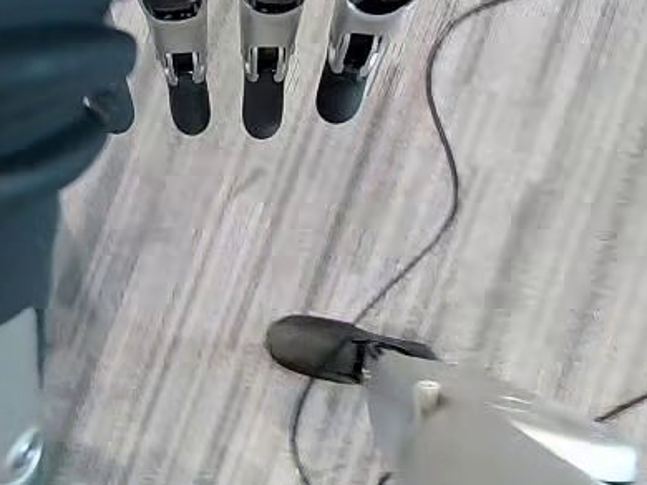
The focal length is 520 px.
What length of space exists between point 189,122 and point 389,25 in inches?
2.92

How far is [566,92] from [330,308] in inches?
14.29

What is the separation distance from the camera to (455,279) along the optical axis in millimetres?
640

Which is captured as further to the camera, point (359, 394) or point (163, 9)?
point (359, 394)

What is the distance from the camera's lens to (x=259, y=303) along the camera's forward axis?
61.7 cm

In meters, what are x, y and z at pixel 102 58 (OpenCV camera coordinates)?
(-0.027, -0.022, 0.061)

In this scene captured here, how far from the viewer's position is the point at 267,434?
1.980 ft

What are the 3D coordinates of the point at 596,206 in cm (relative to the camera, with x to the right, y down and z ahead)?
(29.7, -3.9, 65.9)

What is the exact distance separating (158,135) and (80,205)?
0.439ft

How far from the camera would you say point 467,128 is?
65.8 cm

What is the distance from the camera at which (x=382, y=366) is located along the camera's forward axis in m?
0.55

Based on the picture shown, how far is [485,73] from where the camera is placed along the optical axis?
2.183ft

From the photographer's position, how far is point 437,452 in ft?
0.35

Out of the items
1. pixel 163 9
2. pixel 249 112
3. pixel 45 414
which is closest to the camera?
pixel 163 9

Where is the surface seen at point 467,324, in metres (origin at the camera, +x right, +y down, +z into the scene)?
(0.158, 0.094, 0.636)

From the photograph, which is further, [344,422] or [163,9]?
[344,422]

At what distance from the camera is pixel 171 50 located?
0.504 ft

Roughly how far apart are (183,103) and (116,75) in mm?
115

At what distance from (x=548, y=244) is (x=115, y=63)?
0.65 m

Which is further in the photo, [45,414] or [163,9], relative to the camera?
[45,414]

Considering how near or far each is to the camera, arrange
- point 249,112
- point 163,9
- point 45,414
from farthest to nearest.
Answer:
1. point 45,414
2. point 249,112
3. point 163,9

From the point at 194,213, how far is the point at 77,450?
328mm

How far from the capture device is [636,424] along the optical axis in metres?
0.64
